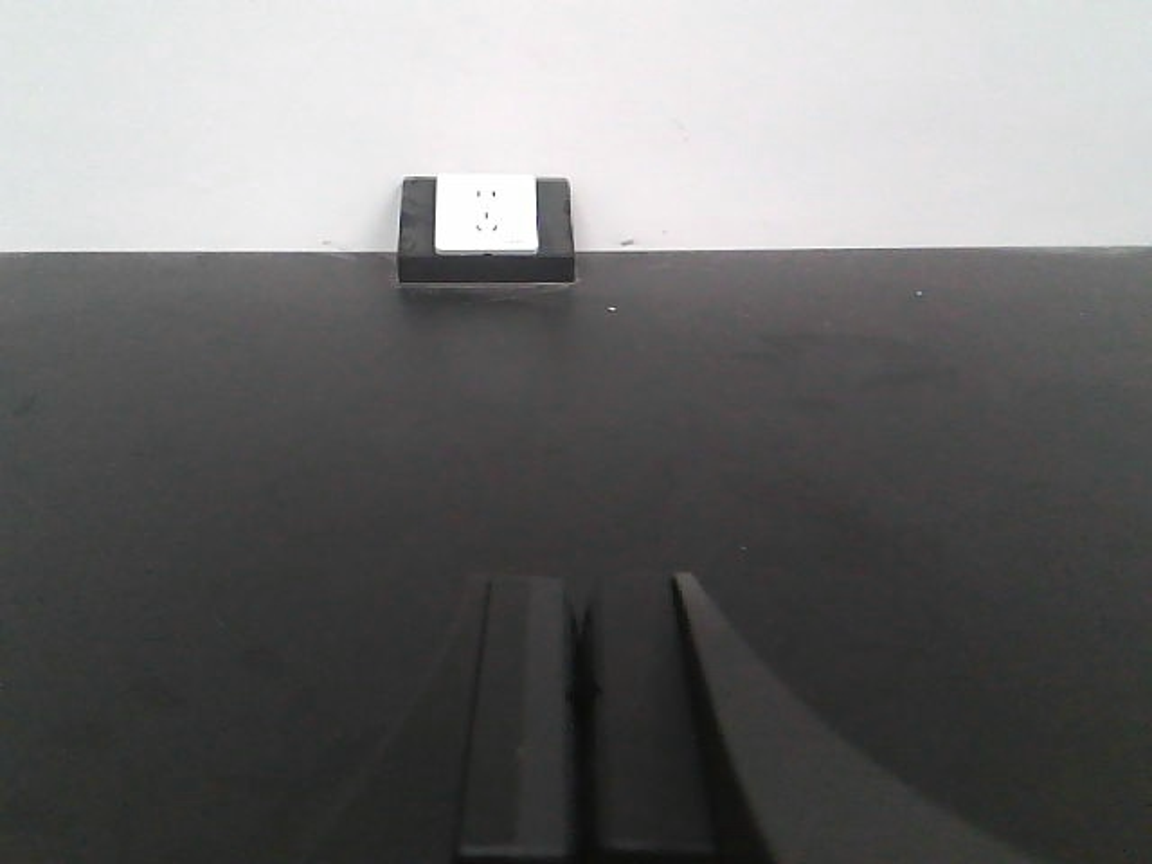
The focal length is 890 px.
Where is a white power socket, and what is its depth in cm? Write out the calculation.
Position in the image: (483, 215)
Edge pixels: (436, 214), (537, 214)
Apparent span = 537 - 436 = 101 px
True span ≈ 8.4 cm
Depth = focal length * true span / apparent span = 890 * 8.4 / 101 = 74.0 cm
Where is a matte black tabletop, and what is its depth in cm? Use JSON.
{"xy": [864, 414], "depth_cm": 54.1}
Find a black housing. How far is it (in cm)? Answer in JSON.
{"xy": [416, 233], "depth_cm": 73.9}
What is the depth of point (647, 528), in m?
0.43
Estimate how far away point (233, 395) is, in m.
0.54
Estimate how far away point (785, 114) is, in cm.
78.6
